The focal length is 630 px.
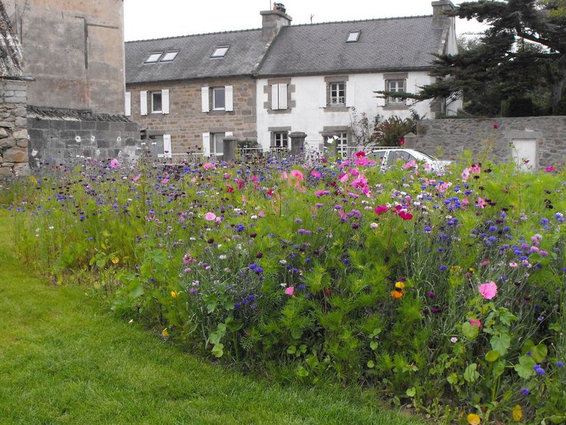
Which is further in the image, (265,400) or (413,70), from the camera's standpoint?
(413,70)

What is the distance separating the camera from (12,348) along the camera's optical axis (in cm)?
433

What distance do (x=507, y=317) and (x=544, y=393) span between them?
0.42 m

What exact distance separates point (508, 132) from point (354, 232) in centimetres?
1916

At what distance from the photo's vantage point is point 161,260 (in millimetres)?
4451

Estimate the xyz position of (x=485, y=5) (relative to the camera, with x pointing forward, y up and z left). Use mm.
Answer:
(21091, 7110, -6950)

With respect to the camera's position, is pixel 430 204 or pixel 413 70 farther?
pixel 413 70

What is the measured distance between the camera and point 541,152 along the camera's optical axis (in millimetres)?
21202

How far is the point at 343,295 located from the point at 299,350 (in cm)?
43

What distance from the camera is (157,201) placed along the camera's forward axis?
6150mm

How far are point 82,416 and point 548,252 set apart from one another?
8.74 ft

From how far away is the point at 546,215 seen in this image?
4.12 metres

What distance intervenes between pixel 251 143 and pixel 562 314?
19374 mm

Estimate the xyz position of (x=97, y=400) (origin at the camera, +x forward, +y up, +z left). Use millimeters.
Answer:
(3514, -1036, 1022)

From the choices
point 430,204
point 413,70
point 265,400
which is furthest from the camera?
point 413,70

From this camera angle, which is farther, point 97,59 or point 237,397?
point 97,59

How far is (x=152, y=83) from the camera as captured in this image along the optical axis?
1252 inches

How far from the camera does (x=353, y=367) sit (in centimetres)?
358

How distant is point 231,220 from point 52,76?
44.6ft

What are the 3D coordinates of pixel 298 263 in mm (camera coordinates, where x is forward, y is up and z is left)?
(3973, -320, -101)

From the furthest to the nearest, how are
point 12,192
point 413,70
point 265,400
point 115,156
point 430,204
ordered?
point 413,70 > point 115,156 > point 12,192 > point 430,204 > point 265,400

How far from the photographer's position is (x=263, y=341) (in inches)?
149

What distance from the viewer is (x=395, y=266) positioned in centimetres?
393
